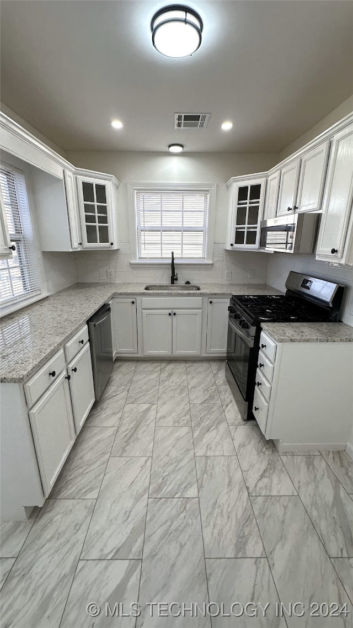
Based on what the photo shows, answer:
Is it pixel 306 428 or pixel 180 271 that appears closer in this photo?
pixel 306 428

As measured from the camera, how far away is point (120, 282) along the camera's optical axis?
3.49m

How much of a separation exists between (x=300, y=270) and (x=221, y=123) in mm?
1686

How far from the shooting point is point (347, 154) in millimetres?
1536

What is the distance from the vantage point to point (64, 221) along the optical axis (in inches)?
97.0

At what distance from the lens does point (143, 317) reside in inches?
119

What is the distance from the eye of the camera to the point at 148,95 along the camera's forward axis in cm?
193

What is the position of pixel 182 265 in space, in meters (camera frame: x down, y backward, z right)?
(-0.69, -3.46, 0.09)

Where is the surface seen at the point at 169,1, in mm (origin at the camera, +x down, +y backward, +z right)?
(-1555, -1200, -37)

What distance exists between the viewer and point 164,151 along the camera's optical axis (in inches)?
122

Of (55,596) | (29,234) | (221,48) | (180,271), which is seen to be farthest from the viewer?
(180,271)

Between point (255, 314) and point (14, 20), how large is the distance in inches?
91.9

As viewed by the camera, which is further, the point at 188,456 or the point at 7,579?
the point at 188,456

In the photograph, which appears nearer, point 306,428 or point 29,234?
point 306,428

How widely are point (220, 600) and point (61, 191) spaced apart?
3.14 m

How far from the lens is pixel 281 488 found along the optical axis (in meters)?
1.57

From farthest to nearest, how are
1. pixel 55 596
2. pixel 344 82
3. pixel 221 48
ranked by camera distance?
1. pixel 344 82
2. pixel 221 48
3. pixel 55 596

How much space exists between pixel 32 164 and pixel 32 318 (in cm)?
121

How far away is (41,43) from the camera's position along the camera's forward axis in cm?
145

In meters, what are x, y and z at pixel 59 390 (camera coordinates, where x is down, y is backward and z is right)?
(0.48, -1.52, -0.74)

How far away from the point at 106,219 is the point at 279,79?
2159mm

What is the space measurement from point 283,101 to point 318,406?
2450 millimetres

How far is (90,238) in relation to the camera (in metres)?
2.95
